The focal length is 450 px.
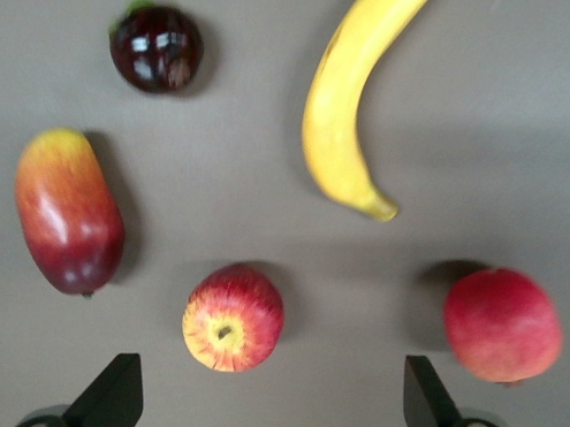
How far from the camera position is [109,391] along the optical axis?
12.8 cm

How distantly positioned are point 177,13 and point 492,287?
10.82 inches

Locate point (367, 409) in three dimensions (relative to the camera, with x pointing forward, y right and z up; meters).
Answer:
(0.376, 0.071, -0.166)

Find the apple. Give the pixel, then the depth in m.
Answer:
(234,318), 0.302 m

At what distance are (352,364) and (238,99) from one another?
23.2 centimetres

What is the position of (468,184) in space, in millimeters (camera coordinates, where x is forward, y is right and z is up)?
(333, 139, 22)

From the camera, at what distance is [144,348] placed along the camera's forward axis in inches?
15.06

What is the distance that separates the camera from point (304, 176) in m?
0.343

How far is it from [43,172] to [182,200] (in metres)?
0.098

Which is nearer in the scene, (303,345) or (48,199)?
(48,199)

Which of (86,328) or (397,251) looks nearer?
(397,251)

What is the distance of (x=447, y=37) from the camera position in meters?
0.314

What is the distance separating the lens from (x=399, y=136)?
1.085 ft

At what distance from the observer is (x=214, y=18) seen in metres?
0.324

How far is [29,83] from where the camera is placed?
34.4 cm

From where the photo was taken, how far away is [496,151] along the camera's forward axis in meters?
0.326

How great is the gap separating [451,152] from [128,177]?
250mm

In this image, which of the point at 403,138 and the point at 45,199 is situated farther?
the point at 403,138
